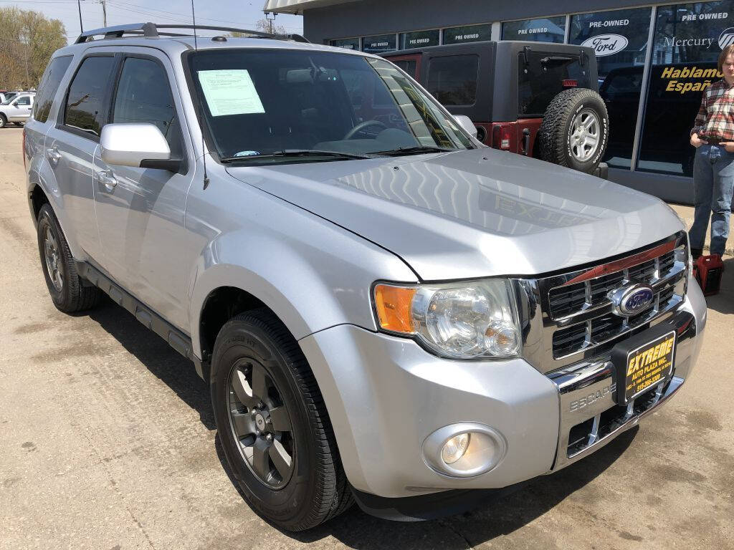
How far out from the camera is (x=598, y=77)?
33.2ft

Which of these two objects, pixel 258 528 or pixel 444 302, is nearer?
pixel 444 302

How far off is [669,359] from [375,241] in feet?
4.04

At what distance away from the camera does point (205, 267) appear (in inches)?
102

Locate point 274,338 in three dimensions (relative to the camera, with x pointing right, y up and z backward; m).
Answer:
(-0.31, -0.21, -2.22)

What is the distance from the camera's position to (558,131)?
21.9ft

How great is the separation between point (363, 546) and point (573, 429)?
3.01ft

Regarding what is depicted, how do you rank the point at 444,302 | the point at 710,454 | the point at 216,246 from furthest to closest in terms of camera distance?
the point at 710,454 → the point at 216,246 → the point at 444,302

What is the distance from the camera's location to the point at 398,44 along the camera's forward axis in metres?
14.0

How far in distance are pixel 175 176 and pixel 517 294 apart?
1.65 m

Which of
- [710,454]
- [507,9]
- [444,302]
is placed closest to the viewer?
[444,302]

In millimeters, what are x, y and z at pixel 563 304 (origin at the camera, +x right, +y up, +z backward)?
(614, -91, -2055)

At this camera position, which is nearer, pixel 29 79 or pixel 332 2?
pixel 332 2

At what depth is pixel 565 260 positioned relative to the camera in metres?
2.05

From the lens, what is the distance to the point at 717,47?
341 inches

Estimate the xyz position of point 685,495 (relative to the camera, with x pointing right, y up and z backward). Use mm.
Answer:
(1330, -923, -2736)

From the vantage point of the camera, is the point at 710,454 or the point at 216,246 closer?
the point at 216,246

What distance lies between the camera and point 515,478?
6.63ft

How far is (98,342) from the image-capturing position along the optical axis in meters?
4.37

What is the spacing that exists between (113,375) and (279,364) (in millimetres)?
2084

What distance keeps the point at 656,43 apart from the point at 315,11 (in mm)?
9439

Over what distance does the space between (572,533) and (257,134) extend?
210 cm

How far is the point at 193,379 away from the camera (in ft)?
12.6
